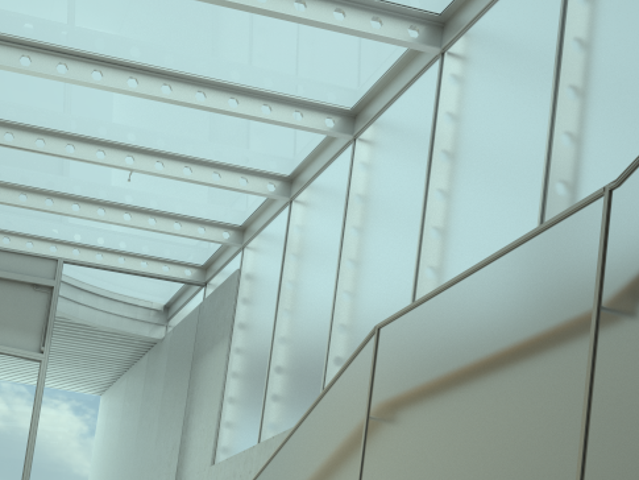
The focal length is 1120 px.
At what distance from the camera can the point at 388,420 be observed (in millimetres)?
4255

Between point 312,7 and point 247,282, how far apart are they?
4868 millimetres

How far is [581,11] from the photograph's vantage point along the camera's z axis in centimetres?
723

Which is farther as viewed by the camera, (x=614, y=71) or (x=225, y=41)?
(x=225, y=41)

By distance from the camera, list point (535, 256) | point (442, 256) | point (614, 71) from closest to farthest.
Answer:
1. point (535, 256)
2. point (614, 71)
3. point (442, 256)

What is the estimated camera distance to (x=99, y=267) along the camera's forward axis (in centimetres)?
1476

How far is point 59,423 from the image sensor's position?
1395cm

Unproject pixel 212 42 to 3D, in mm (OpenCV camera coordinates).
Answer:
(-878, -1525, 9669)

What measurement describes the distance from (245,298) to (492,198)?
5817 mm

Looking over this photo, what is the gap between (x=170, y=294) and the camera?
592 inches

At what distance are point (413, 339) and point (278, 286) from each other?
7677mm

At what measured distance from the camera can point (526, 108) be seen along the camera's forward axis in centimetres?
756

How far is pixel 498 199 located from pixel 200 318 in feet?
26.0

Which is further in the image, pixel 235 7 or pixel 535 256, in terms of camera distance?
pixel 235 7

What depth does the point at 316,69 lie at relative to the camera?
10003 millimetres

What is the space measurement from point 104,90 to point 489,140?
3644 mm

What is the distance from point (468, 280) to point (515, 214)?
136 inches

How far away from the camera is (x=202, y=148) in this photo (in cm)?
1164

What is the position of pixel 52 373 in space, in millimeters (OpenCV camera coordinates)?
(-3397, 1648, 14121)

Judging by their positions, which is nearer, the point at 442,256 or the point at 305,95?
the point at 442,256

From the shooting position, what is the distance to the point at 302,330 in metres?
10.8

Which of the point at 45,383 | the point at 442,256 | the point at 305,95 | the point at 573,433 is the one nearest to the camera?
the point at 573,433

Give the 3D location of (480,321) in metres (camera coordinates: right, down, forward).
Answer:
(0.52, 0.27, 3.76)
